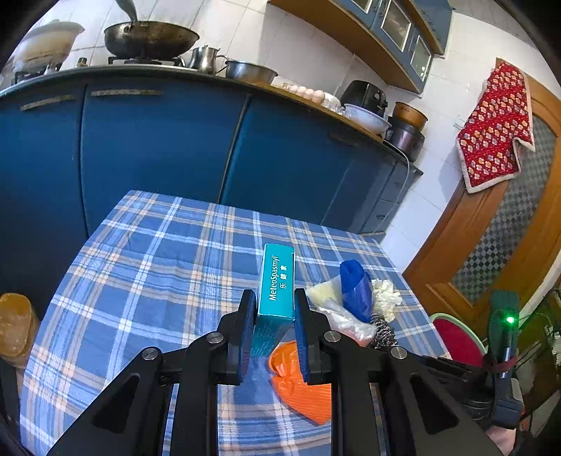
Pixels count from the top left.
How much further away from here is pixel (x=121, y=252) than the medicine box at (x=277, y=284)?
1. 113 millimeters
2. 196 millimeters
1
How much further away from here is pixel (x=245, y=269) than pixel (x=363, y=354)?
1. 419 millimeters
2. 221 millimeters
2
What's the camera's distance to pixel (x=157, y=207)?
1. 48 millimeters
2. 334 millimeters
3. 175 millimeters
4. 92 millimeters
2
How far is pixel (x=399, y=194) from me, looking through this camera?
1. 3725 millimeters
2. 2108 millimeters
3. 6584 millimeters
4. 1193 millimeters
4
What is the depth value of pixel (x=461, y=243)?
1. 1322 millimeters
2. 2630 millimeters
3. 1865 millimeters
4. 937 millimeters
4
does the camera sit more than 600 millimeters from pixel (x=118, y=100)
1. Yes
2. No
2
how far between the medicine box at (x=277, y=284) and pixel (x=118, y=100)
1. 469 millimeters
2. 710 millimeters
1
